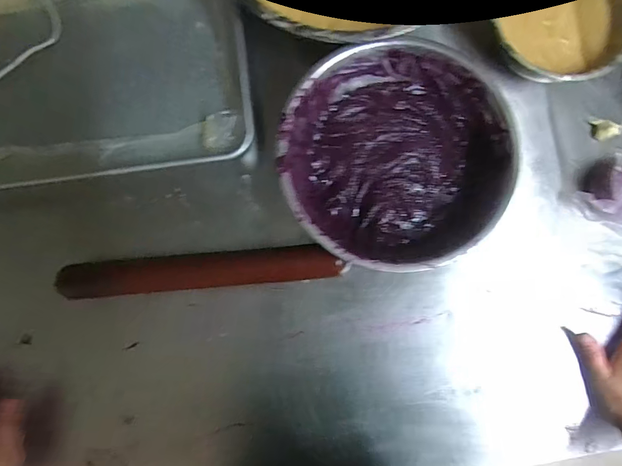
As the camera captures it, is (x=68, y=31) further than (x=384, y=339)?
Yes

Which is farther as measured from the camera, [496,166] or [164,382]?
[164,382]

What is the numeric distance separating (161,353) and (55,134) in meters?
0.300

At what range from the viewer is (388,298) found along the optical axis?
1.482 feet

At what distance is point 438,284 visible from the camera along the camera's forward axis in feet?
1.454

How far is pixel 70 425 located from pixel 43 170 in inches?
11.65

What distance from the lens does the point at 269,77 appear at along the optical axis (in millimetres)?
530

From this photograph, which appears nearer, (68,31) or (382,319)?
(382,319)

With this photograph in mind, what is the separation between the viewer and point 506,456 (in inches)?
45.74

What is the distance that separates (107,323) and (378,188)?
1.181ft

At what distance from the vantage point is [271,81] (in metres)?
0.532

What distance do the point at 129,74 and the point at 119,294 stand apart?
27.7 cm

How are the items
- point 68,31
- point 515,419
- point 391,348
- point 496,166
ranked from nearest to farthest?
point 496,166, point 391,348, point 68,31, point 515,419

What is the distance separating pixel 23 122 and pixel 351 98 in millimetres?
399

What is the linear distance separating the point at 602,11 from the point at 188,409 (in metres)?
0.688

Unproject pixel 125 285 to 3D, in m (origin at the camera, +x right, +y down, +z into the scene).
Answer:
(-0.216, 0.062, 0.477)

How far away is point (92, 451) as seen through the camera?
0.462 meters

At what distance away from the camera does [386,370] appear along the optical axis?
1.450 ft

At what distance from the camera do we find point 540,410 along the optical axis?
108.1 centimetres

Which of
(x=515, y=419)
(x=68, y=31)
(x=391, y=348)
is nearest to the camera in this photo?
(x=391, y=348)

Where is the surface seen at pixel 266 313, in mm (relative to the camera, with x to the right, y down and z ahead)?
(-51, 95, 459)

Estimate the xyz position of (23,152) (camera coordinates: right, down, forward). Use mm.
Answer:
(-324, -92, 473)

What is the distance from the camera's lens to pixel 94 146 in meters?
0.499
